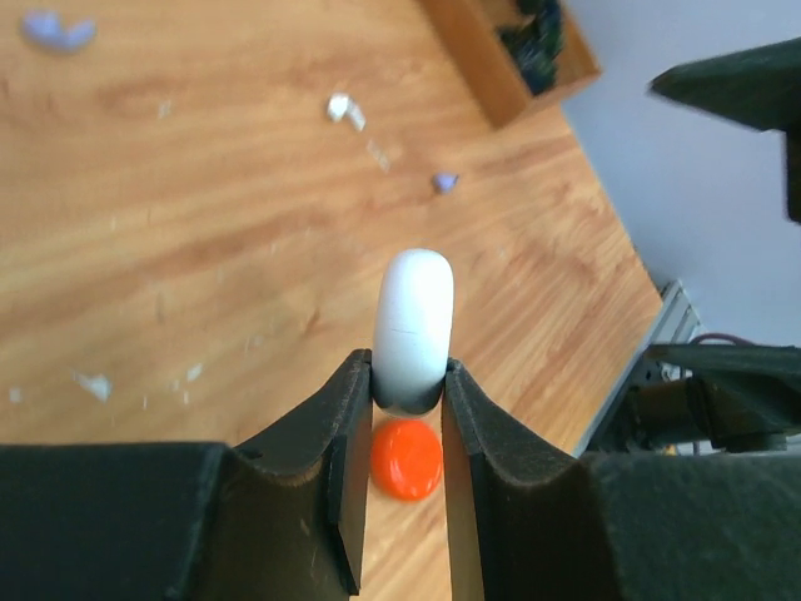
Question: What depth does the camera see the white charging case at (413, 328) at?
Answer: 122 mm

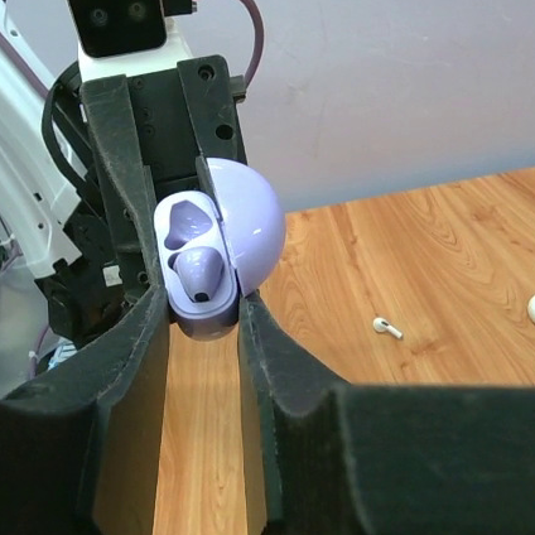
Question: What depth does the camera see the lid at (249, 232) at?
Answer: 133 mm

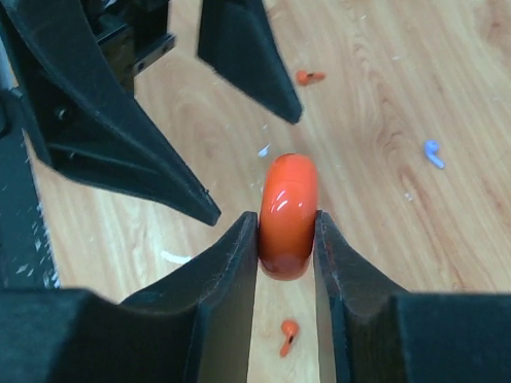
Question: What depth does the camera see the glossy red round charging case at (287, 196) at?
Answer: 138 mm

